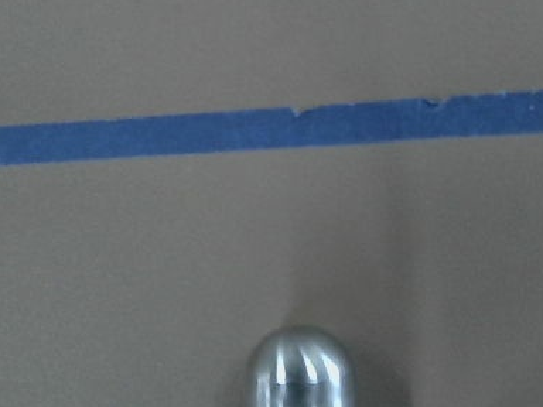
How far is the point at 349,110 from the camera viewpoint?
0.517 feet

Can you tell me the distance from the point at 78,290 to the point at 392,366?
0.08 metres

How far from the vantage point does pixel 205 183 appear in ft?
0.53

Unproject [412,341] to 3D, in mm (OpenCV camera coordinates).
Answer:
(34, 33, 159)

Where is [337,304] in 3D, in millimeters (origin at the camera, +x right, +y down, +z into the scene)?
(16, 24, 161)

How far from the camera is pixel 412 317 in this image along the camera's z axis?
159 millimetres

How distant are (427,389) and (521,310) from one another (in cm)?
2.9

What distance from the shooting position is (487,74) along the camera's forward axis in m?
0.15

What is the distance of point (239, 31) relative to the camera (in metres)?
0.16

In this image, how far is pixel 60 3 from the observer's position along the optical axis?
0.536ft

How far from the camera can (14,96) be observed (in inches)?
6.55

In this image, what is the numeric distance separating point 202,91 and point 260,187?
2.8 centimetres

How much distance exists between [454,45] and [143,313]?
0.329 ft

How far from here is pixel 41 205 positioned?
16.8cm

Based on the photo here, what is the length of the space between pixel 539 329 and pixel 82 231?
0.11 metres

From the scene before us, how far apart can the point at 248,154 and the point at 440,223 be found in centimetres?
4.9

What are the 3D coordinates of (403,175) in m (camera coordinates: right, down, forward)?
(0.032, -0.007, 0.157)

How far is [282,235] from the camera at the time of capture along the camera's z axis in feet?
0.53
